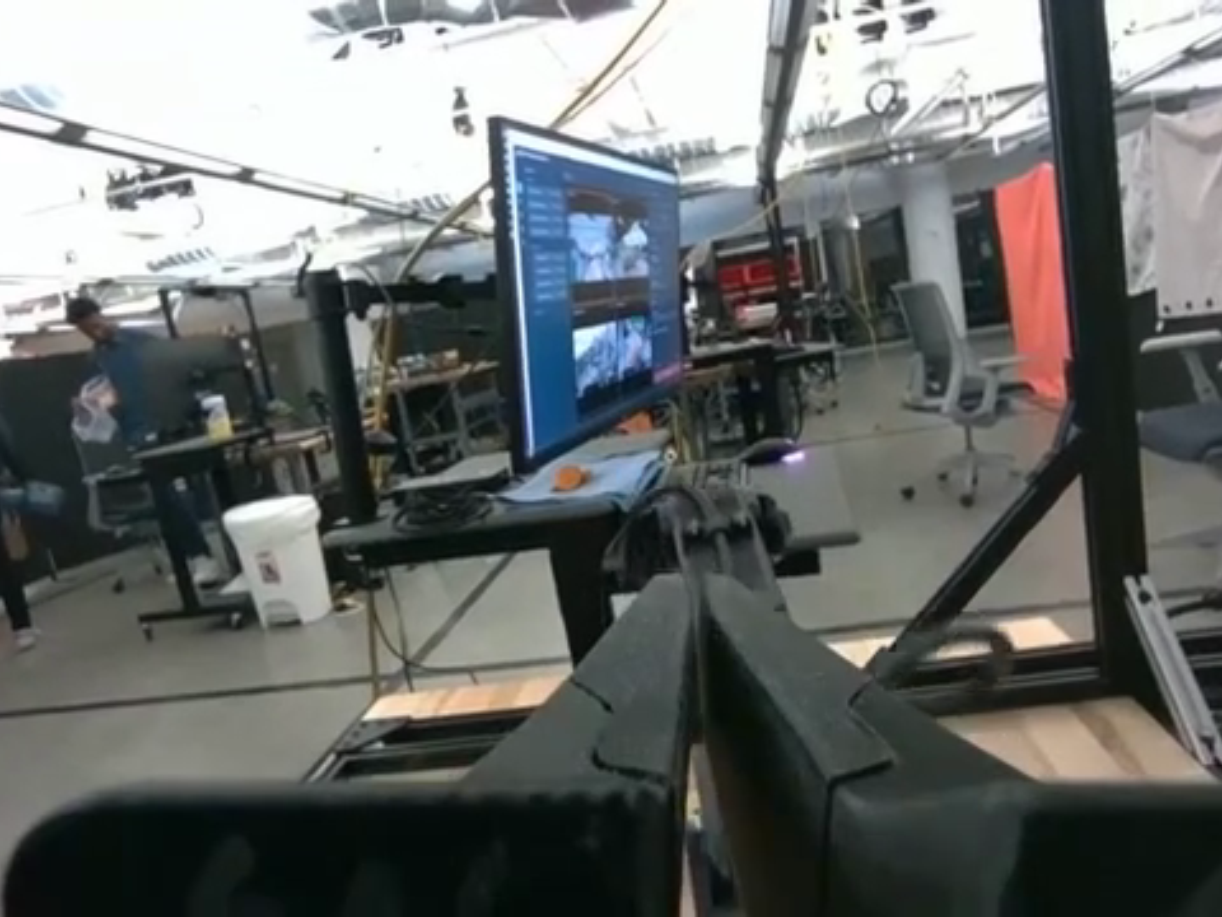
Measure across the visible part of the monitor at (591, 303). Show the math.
Real size ≈ 41.0 cm
Opposite edges: (583, 144), (598, 431)
Apparent size = √((598 - 583)² + (431 - 144)²) = 287 px
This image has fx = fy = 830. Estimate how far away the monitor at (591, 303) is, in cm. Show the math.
Depth = focal length · real size / apparent size = 830 · 41.0 / 287 = 118.6 cm
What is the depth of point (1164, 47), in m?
4.25
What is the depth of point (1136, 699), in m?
0.70
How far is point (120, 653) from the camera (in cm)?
399.9
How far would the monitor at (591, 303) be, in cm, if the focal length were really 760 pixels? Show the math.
Depth = focal length · real size / apparent size = 760 · 41.0 / 287 = 108.6 cm
